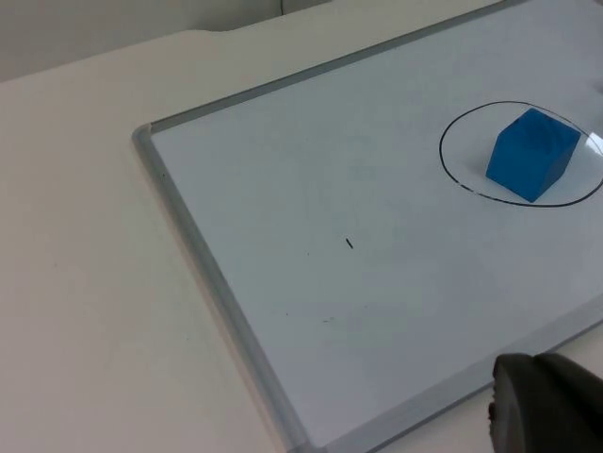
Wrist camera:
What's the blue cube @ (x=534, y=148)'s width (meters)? Maybe 0.067 meters.
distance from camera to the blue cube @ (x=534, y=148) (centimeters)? The camera is 47.7 centimeters from the blue cube @ (x=534, y=148).
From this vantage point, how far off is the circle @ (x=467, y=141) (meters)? I'd say 0.563 meters.
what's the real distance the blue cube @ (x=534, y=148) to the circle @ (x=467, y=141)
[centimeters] They're about 9.4 centimeters apart.
